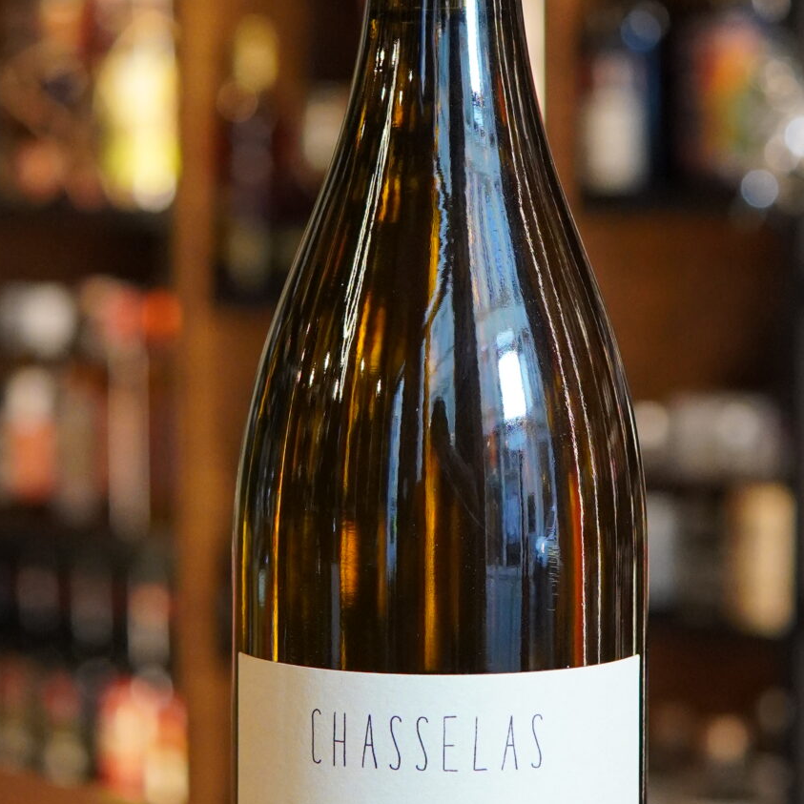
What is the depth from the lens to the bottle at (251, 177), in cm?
316.3
